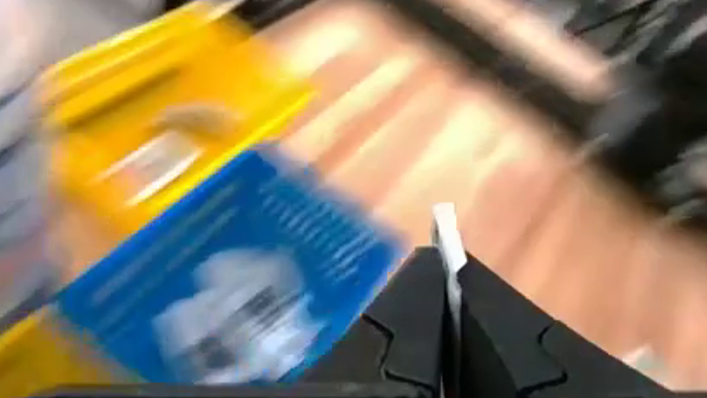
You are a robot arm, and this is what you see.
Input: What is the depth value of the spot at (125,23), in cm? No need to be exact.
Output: 175 centimeters
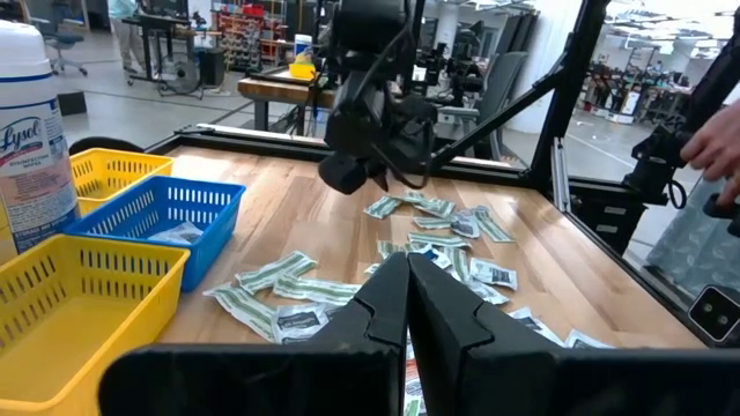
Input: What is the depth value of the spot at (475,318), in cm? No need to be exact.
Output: 7 centimeters
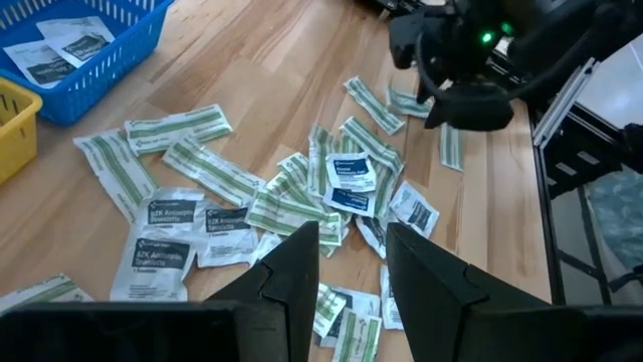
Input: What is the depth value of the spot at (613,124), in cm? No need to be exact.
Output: 64 centimeters
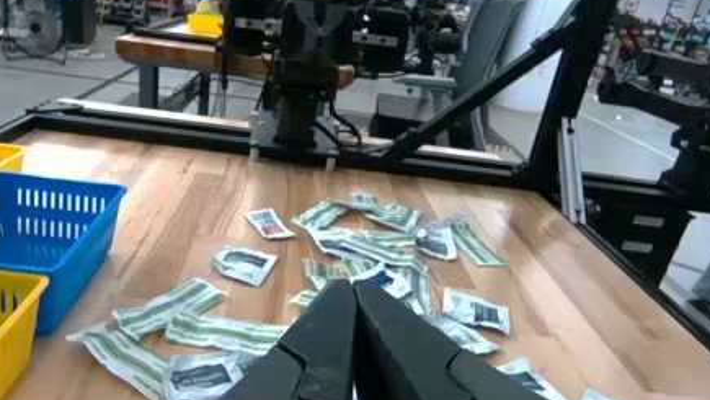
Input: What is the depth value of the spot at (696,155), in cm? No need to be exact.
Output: 82 centimeters
